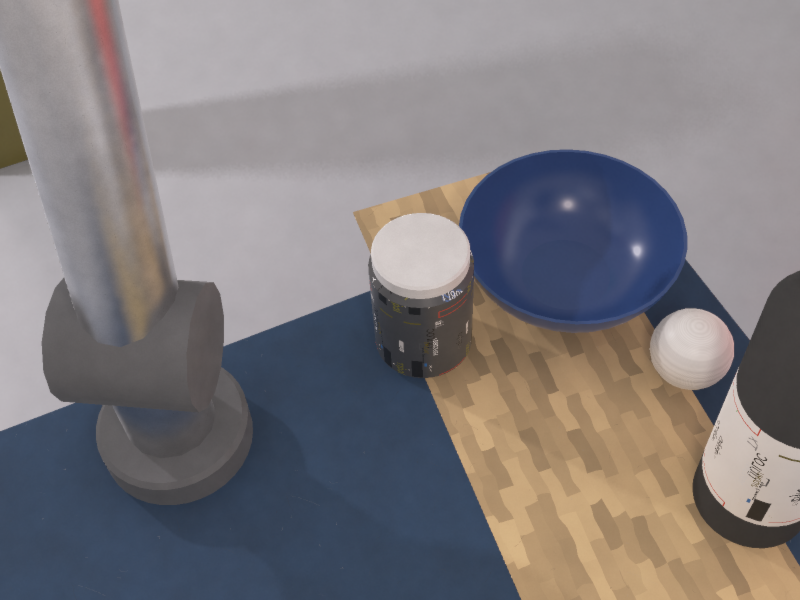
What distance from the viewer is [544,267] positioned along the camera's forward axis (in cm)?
94.6

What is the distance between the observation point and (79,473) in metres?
0.846

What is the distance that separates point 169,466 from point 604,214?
44.9 centimetres

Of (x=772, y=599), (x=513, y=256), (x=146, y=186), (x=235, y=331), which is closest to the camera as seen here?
(x=146, y=186)

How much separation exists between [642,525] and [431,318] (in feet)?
0.745

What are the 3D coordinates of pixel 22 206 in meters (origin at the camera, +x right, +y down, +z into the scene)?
(-0.699, -0.173, 1.928)

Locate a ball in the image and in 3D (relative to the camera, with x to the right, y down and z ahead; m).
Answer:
(692, 349), at (0.231, 0.039, 0.821)

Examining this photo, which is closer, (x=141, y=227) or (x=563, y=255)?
(x=141, y=227)

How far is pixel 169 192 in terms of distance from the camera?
193.4cm

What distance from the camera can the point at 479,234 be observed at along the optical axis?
93.4 centimetres

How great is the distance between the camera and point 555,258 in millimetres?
952

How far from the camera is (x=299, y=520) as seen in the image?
81.5 centimetres

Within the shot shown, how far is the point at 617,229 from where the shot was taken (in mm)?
955

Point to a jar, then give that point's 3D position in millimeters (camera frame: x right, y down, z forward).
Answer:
(422, 294), at (17, -4, 789)

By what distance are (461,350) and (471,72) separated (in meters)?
1.326

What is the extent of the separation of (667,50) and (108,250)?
170.4cm

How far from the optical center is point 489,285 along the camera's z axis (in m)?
0.909

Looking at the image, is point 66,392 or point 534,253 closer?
point 66,392

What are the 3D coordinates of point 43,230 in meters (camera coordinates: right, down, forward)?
(-0.647, -0.126, 1.891)
